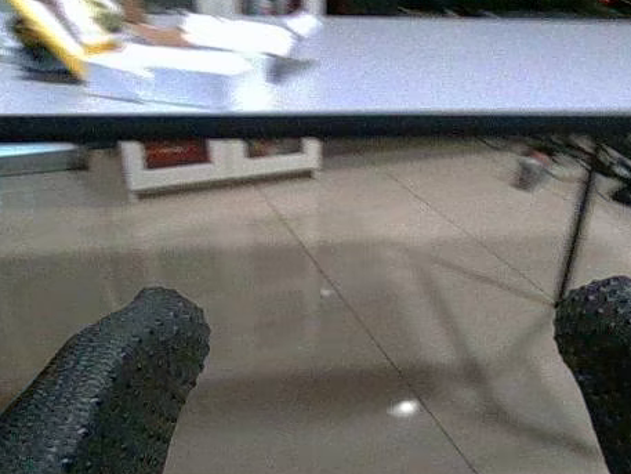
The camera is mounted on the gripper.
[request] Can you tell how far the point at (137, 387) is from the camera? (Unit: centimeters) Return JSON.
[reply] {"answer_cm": 6.9}
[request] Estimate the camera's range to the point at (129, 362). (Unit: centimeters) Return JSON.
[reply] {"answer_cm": 6.9}
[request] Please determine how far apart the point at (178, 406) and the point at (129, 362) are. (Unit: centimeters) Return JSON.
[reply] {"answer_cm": 2.6}
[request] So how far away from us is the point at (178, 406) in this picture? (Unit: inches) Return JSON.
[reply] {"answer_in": 3.6}
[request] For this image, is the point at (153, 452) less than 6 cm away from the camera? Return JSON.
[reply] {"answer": false}
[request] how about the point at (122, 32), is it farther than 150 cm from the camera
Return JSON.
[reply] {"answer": false}
